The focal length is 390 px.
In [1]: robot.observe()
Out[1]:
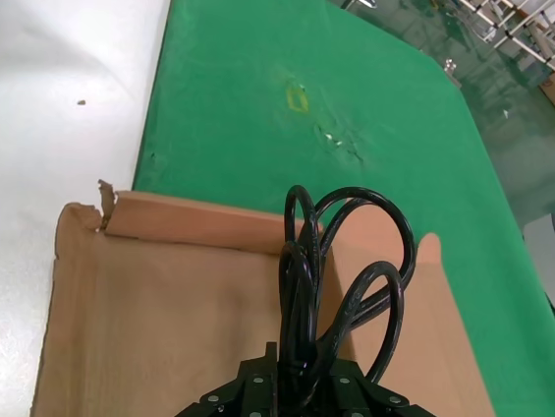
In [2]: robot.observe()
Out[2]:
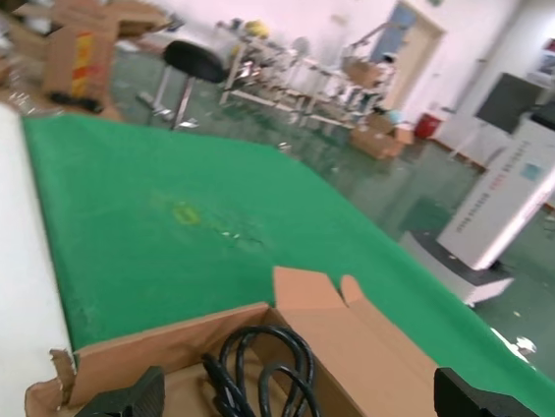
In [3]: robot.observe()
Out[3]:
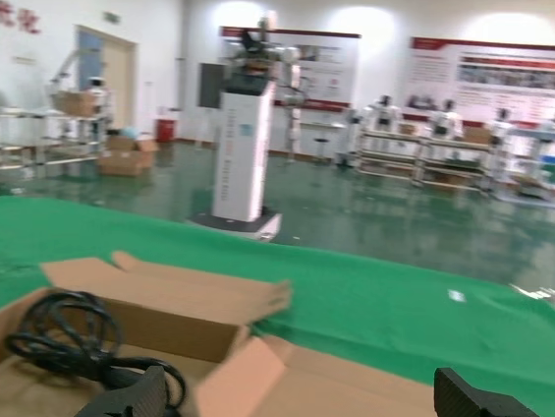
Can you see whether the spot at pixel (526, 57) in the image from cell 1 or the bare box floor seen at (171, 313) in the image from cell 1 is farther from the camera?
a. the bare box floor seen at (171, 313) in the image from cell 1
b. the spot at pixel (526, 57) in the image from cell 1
b
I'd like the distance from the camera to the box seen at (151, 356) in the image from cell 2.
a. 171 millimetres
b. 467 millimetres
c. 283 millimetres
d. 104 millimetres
c
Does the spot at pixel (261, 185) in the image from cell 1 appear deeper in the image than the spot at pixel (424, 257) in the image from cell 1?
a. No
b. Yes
a
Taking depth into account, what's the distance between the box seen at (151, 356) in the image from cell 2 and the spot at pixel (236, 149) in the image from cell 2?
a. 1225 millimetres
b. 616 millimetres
b
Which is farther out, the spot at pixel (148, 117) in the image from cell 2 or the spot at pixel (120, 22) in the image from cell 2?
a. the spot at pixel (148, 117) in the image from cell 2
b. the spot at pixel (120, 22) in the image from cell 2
a
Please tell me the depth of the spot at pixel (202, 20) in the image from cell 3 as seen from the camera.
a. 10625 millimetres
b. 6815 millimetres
b
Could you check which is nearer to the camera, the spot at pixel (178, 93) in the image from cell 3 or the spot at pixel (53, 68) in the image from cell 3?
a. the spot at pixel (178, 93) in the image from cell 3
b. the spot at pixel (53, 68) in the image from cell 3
b
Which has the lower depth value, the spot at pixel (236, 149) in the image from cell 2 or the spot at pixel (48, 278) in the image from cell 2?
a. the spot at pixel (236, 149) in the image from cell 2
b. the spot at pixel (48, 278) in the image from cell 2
b
